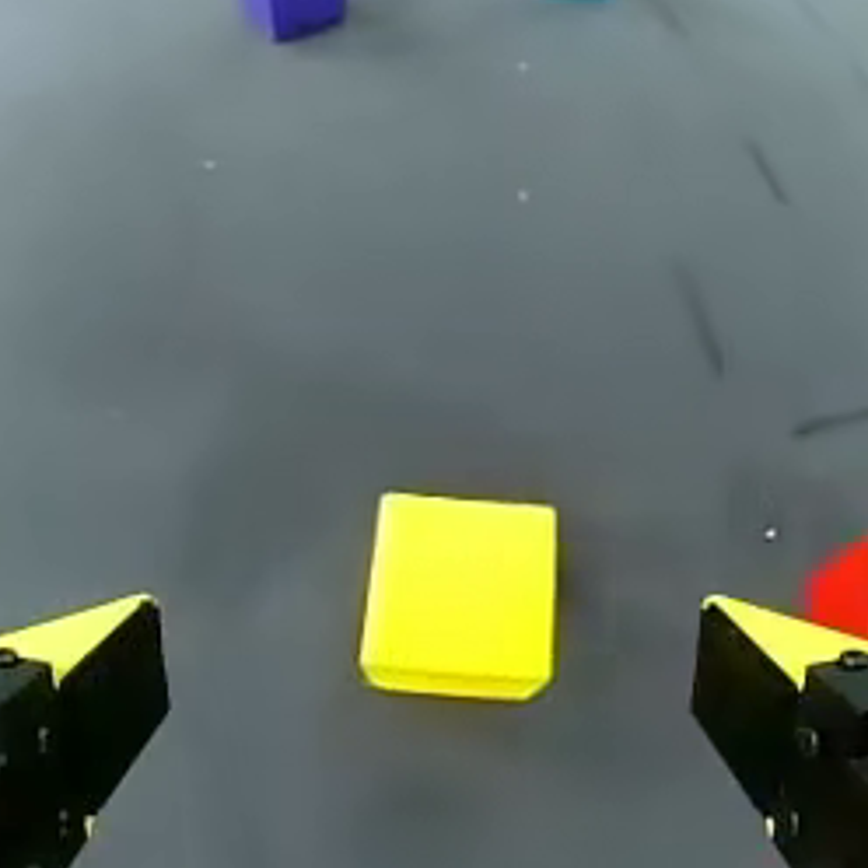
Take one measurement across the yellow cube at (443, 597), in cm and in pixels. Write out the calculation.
Physical span ≈ 3.0 cm
Endpoints: (368, 591), (553, 606)
Span in pixels = sqrt((553 - 368)^2 + (606 - 591)^2) = 186 px
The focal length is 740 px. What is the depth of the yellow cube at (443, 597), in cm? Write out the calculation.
Distance = focal length * physical span / span in pixels = 740 * 3.0 / 186 = 11.9 cm
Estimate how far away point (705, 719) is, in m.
0.097
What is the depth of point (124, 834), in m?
0.111
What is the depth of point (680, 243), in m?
0.201
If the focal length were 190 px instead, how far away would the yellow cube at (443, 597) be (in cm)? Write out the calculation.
Distance = focal length * physical span / span in pixels = 190 * 3.0 / 186 = 3.1 cm
